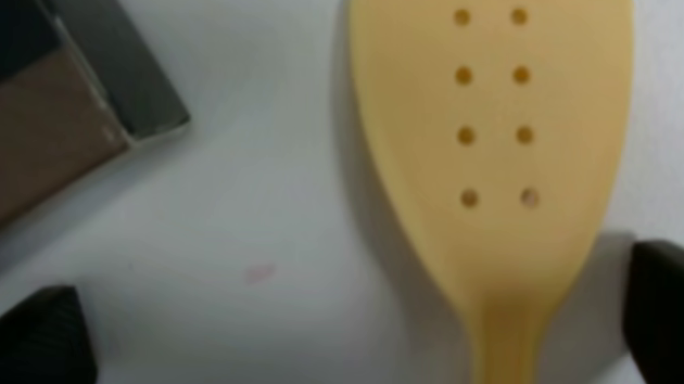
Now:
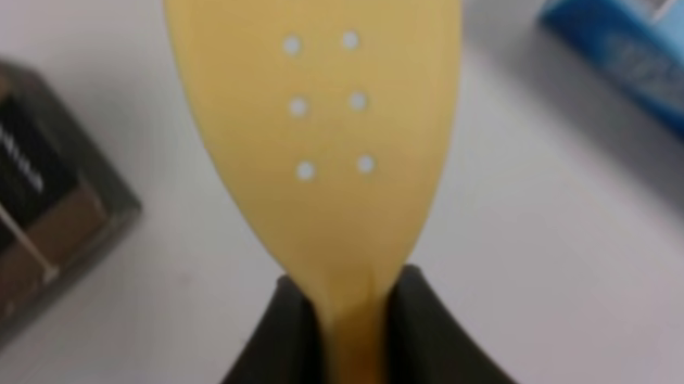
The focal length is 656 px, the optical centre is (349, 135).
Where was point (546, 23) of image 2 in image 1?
out of view
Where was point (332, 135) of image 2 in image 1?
moved
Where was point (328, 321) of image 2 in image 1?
moved
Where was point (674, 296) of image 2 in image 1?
out of view
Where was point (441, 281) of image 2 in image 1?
out of view
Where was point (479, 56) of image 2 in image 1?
out of view
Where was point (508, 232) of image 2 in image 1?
out of view
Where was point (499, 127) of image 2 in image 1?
out of view
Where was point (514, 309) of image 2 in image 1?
out of view
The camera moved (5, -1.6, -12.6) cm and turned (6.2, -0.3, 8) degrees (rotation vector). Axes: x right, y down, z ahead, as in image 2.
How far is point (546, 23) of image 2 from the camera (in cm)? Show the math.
Same point in image 1: out of view, so can't triangulate
Estimated depth ≈ 23.4 cm
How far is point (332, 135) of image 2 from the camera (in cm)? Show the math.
Same point in image 1: it moved, so can't triangulate
Estimated depth ≈ 9.9 cm
